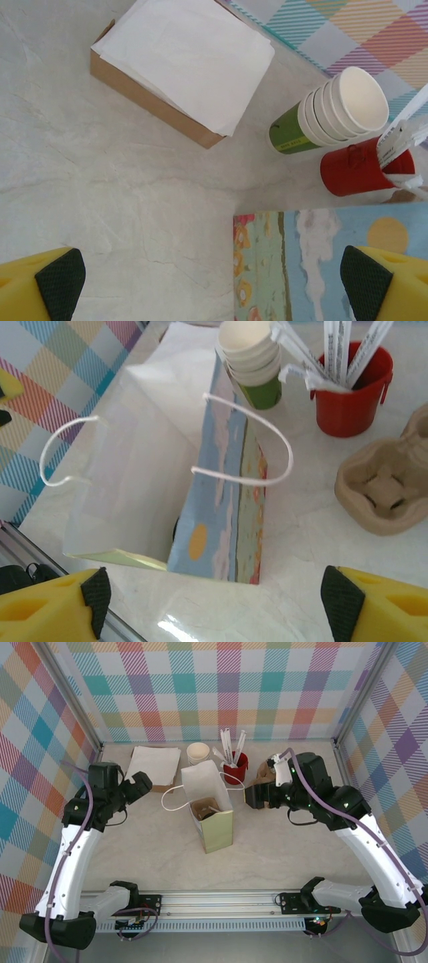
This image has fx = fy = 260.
**Question:** Are the gripper fingertips closer than 80 cm to the brown box seen at (184,60)? Reply YES or NO.
**Answer:** YES.

